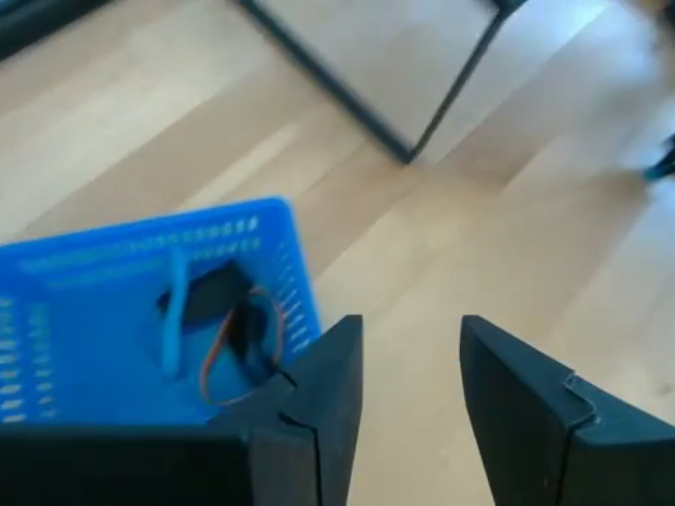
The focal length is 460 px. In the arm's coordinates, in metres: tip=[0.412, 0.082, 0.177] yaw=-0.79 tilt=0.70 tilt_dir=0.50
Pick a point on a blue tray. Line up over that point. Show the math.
Blue tray: at (125, 304)
Spot straight below the gripper: (319, 379)
Gap right in the picture ≈ -0.114 m
Gap up in the picture ≈ 0.041 m
Picture right, in the arm's axes = (cos(yaw), sin(yaw)) = (cos(-0.79), sin(-0.79)) = (0.704, -0.710)
Picture up, in the arm's axes = (-sin(yaw), cos(yaw)) = (0.710, 0.704)
Move = gap right × picture right + gap up × picture up = -0.114 × (0.704, -0.710) + 0.041 × (0.710, 0.704) = (-0.051, 0.110) m
Goal = tip + move = (0.412, 0.082) + (-0.051, 0.110) = (0.361, 0.192) m
Distance to move = √((-0.051)² + 0.110²) = 0.121 m
Lined up already (within 0.02 m)? 0.121 ≥ 0.02, so no
